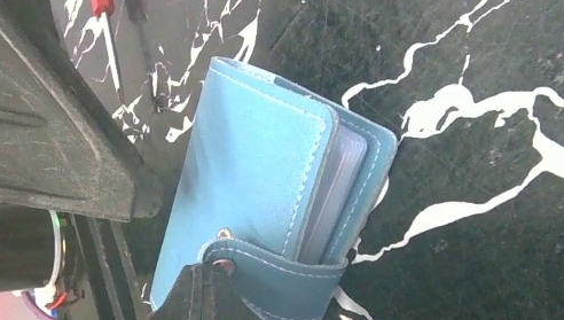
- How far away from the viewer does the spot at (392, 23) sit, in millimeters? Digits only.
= 157
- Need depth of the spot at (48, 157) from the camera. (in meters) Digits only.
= 0.140
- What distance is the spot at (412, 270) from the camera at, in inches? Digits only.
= 5.8
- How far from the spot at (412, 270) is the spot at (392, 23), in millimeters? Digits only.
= 72
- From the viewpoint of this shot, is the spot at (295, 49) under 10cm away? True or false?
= false
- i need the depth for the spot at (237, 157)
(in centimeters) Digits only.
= 15.7
